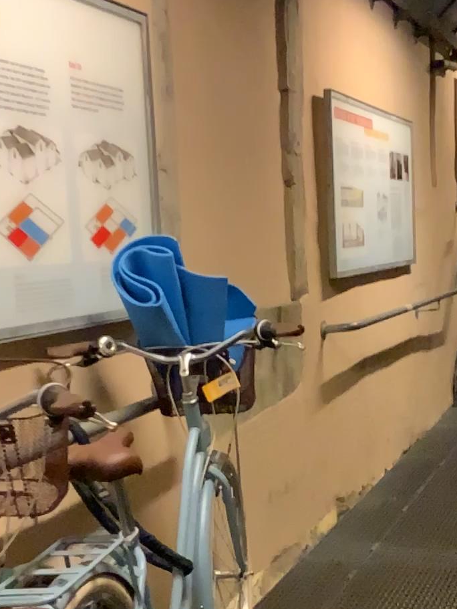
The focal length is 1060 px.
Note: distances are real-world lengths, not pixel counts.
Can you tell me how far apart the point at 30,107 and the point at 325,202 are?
2.45 meters

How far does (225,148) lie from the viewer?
13.8ft

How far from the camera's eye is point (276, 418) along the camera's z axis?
14.5 feet

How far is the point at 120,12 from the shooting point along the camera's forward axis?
323cm

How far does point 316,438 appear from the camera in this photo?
15.5 ft

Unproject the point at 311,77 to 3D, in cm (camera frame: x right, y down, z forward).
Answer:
(37, -102, 485)

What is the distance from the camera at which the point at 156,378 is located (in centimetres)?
271

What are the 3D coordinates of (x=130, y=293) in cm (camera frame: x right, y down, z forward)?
(-25, -3, 280)

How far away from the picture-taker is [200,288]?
9.51 ft

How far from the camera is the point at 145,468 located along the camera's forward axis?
2.63m

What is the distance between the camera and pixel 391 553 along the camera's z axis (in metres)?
4.10

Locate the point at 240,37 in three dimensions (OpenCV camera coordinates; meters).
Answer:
(0.05, -1.08, 4.42)

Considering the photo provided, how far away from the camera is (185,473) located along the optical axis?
2.67 m
